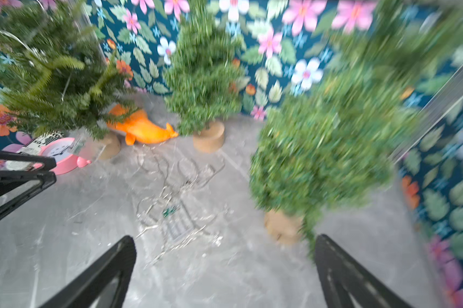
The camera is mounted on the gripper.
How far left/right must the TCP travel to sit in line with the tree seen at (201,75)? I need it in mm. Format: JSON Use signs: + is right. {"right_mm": -42}
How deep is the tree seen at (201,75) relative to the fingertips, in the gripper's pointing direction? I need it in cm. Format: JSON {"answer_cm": 34.4}
